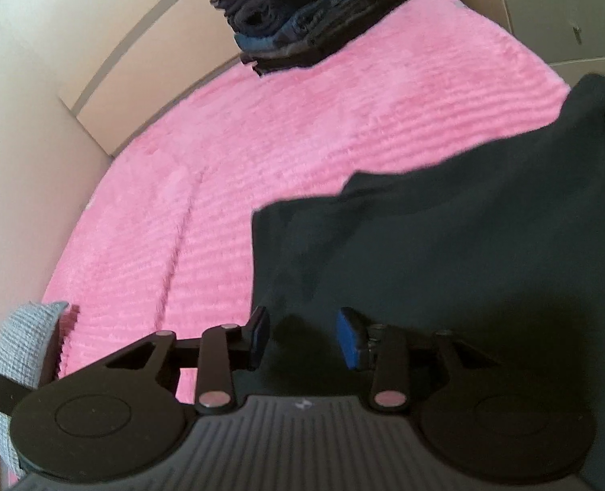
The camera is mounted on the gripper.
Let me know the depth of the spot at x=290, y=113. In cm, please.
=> 39.0 centimetres
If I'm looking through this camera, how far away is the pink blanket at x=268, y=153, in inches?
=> 14.0 inches
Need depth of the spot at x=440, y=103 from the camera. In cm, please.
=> 24.3 centimetres
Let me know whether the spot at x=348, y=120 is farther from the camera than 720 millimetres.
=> no
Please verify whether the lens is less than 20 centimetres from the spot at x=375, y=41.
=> no
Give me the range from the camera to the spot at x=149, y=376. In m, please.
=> 0.066 metres
